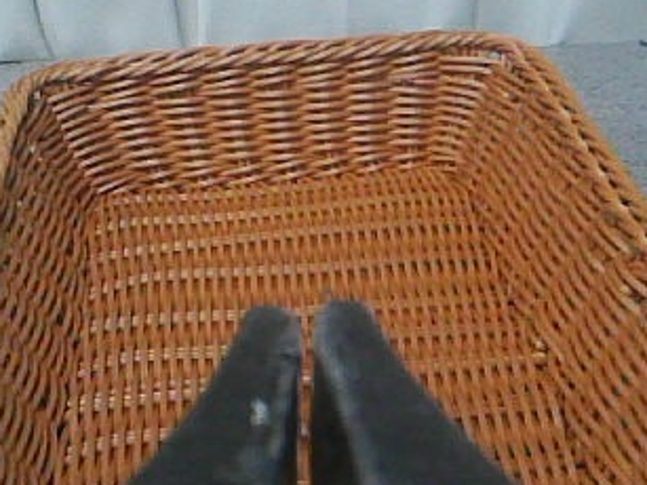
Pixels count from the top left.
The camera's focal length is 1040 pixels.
**What is the Euclidean distance between the surface at (131,197) and the surface at (222,448)?**
Roughly 40.3 cm

**Depth order question: does the surface at (133,87) come after the surface at (222,448) going away from the camera?**
Yes

**Is it the surface at (405,315) or the surface at (131,197) that's farther from the camera?**
The surface at (131,197)

**Compute the depth of the surface at (346,226) in camera coordinates.**
Roughly 44.7 cm

**Quick one: depth of the surface at (43,380)?**
Roughly 35.9 cm

